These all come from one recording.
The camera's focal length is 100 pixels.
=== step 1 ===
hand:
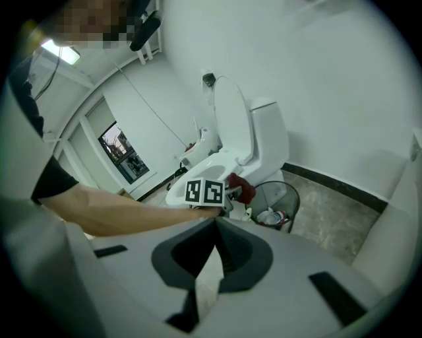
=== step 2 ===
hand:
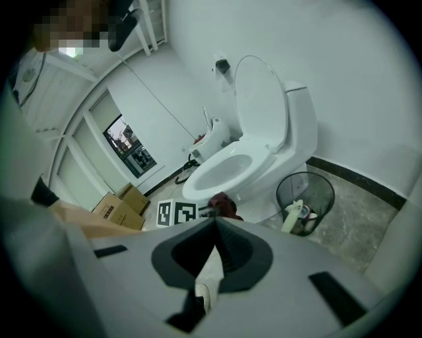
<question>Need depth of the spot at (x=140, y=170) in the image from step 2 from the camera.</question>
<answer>about 82.1 inches</answer>
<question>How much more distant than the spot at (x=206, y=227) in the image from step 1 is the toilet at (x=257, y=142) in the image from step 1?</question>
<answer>about 12.1 inches</answer>
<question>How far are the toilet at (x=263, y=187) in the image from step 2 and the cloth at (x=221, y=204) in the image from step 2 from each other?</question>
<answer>about 7.2 inches</answer>
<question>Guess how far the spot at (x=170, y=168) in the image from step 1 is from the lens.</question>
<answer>about 82.9 inches</answer>
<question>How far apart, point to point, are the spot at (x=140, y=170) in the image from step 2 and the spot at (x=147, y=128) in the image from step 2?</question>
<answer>about 41.0 inches</answer>
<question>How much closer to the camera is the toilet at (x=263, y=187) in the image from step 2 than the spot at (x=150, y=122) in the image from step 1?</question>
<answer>53.8 inches</answer>
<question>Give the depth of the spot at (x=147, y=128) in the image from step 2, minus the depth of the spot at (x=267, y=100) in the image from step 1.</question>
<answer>53.1 inches</answer>
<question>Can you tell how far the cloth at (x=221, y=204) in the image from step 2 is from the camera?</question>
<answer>about 12.3 inches</answer>
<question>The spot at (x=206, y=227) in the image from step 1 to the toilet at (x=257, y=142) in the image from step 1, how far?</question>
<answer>about 15.7 inches</answer>
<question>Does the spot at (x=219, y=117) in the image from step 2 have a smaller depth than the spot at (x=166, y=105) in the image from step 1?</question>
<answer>yes</answer>
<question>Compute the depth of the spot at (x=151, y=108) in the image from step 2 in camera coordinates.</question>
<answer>about 62.5 inches</answer>
